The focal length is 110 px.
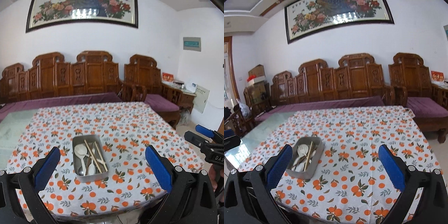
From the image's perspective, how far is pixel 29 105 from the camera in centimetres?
110.1

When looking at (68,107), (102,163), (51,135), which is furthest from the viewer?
(68,107)

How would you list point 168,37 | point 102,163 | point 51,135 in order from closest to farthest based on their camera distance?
point 102,163 < point 51,135 < point 168,37

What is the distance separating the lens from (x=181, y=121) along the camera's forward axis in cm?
166.1

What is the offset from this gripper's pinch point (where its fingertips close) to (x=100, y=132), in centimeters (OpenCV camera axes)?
(-5.2, 7.3, 45.6)

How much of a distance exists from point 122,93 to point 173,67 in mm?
1400

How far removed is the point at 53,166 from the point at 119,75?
1687 millimetres

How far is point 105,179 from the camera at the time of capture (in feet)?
1.081

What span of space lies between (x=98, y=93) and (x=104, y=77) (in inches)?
9.91

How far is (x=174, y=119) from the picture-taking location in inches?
52.64

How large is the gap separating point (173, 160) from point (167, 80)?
1.746 m

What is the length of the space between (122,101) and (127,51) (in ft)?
2.843

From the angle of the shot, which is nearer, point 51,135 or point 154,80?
point 51,135

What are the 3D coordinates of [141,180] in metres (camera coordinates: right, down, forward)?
(0.116, 0.257, 0.331)

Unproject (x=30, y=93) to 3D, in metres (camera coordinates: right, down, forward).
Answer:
(-1.233, -0.310, 1.253)

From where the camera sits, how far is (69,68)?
1.351 metres

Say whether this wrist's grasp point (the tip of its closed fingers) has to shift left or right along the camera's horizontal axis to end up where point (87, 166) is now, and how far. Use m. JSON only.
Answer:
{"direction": "left", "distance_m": 0.077}

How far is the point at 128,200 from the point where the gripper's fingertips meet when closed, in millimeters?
291

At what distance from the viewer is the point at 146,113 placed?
0.837 meters

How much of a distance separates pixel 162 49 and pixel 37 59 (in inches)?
84.94

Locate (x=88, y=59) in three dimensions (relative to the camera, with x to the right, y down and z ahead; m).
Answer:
(-0.329, -0.767, 1.390)

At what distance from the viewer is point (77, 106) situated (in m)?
0.864

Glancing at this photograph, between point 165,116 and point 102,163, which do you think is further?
point 165,116

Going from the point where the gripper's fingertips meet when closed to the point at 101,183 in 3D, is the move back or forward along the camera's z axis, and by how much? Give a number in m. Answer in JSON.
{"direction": "forward", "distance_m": 0.188}

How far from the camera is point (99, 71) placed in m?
1.473

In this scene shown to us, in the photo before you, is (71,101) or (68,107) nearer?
(68,107)

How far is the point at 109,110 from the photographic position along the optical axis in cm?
83.5
